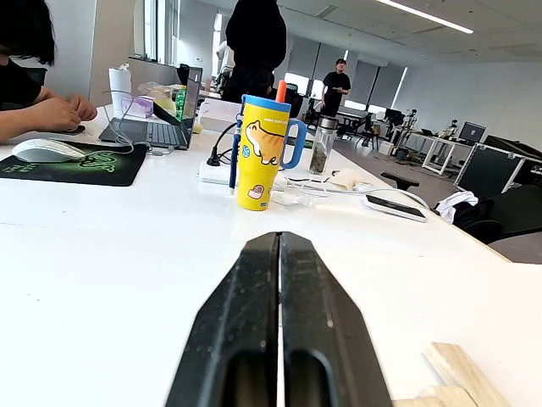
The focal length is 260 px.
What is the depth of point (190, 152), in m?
0.689
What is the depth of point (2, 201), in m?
0.340
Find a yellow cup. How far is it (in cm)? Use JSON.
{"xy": [268, 122], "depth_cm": 38.0}
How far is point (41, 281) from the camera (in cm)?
24.4
